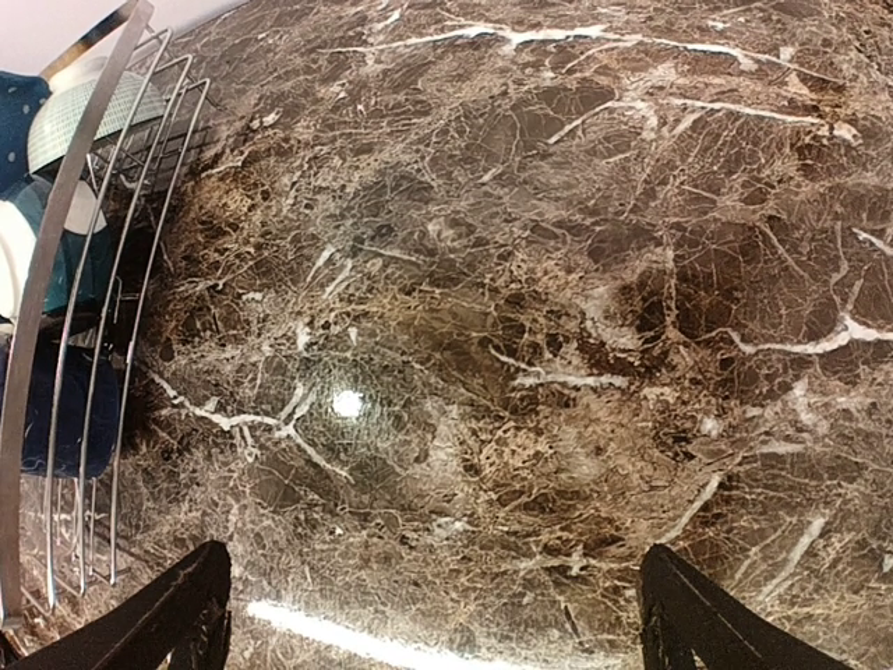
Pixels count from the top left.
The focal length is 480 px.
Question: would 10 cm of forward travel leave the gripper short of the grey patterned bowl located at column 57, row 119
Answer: yep

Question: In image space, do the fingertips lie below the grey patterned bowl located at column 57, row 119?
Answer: yep

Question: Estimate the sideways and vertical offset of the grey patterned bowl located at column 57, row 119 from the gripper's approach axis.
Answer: 22.5 cm left, 11.6 cm up

